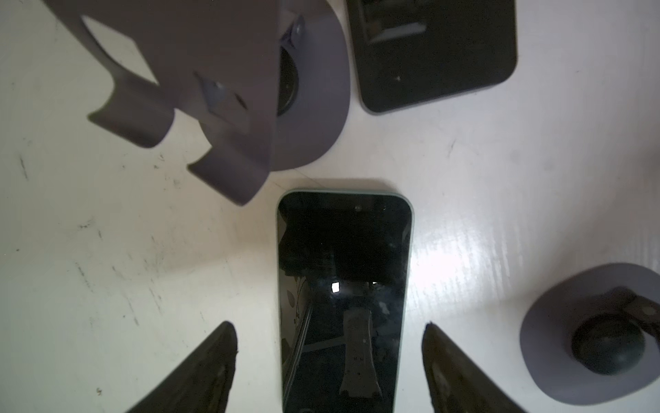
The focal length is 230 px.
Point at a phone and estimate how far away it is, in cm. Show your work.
Location: (342, 233)
Endpoints: (279, 301), (404, 301)
Span in pixels = 404 − 279 = 125 px
Physical span ≈ 7.2 cm
Distance = focal length × physical span / span in pixels = 230 × 7.2 / 125 = 13.2 cm
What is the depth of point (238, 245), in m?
0.136
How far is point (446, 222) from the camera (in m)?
0.125
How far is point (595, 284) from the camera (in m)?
0.126
